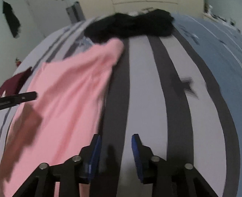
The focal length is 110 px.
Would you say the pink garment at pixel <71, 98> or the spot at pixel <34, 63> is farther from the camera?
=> spot at pixel <34, 63>
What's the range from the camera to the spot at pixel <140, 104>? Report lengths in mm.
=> 180
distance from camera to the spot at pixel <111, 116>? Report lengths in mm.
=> 175
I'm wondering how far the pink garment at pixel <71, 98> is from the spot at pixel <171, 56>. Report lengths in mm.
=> 243
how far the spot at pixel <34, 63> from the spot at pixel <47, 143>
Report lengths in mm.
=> 471
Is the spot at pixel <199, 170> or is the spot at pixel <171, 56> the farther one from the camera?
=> spot at pixel <171, 56>
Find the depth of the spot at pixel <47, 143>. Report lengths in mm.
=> 155
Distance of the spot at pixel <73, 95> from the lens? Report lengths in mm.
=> 210
